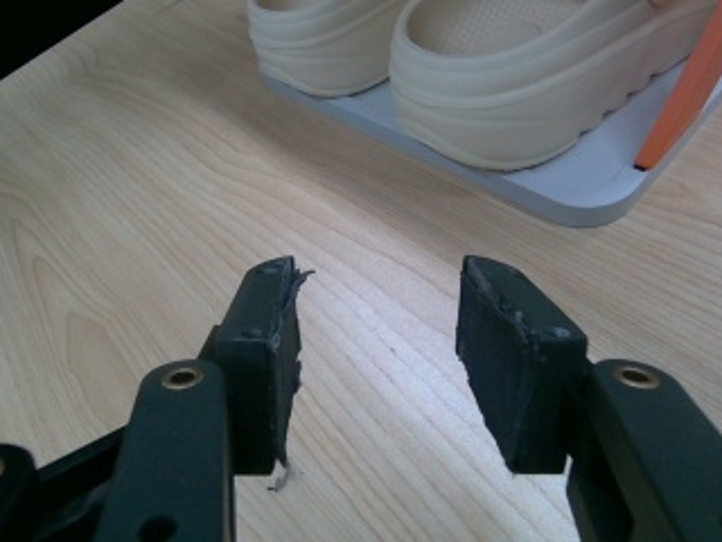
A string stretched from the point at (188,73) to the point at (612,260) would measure 310 mm.
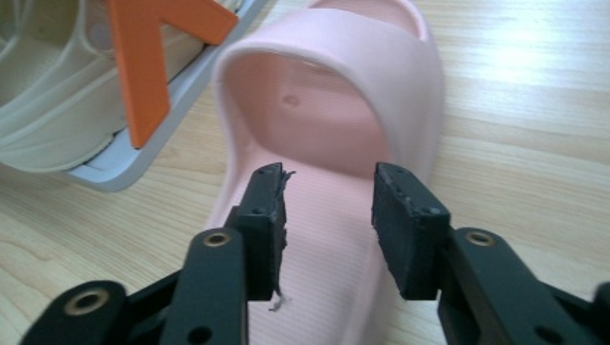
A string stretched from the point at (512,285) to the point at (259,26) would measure 282 mm.
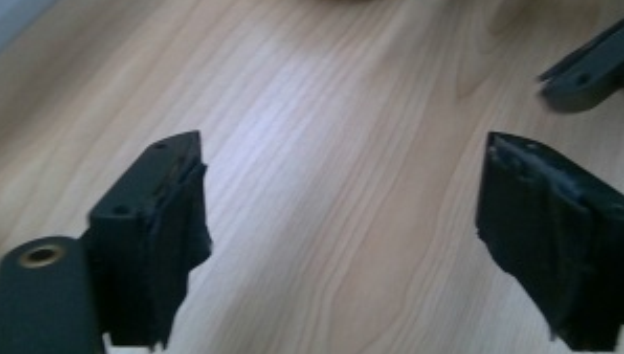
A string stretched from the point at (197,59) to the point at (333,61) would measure 60 mm.
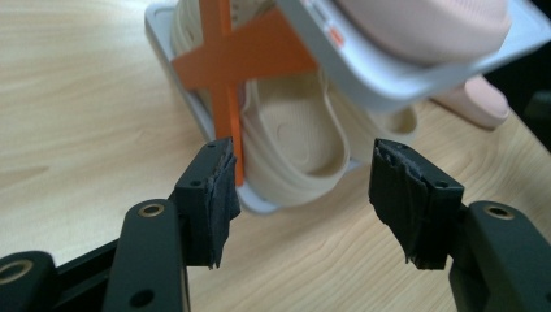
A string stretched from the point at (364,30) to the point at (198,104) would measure 182 mm.
